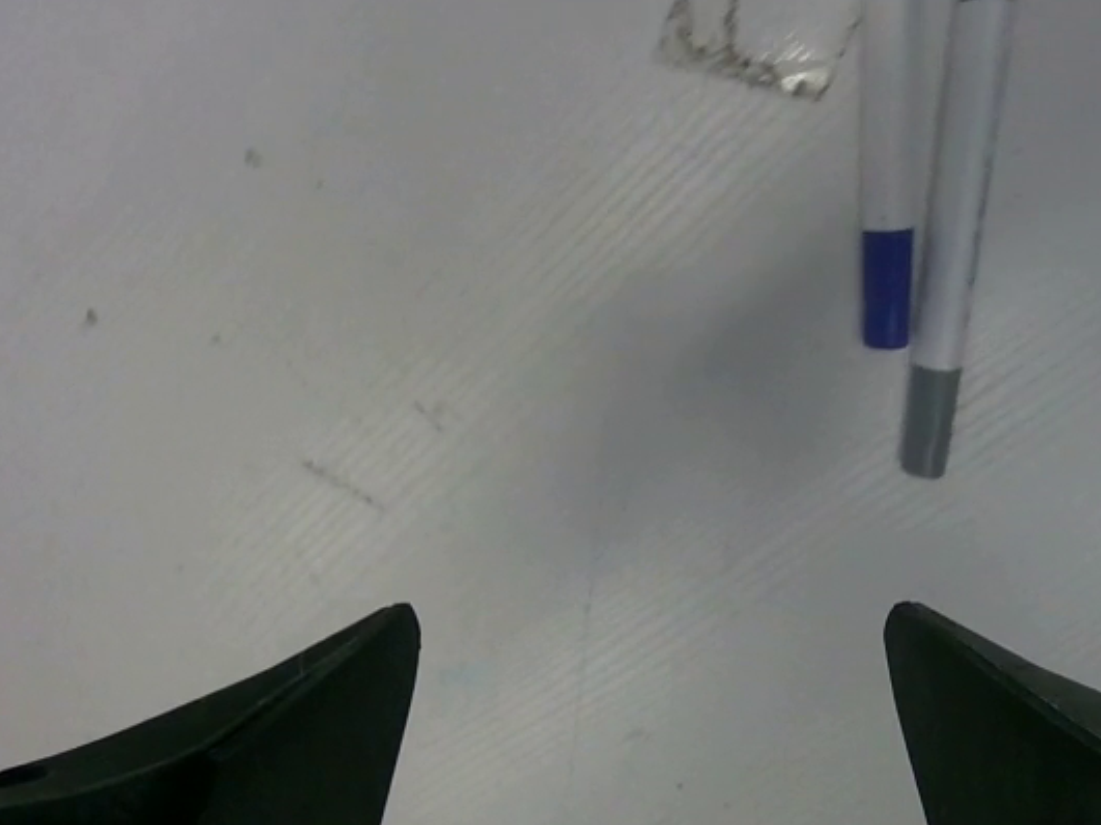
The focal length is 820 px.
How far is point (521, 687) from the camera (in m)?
0.270
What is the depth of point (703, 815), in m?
0.277
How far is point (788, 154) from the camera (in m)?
0.211
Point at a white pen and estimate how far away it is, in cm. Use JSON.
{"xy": [983, 11], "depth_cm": 19.3}
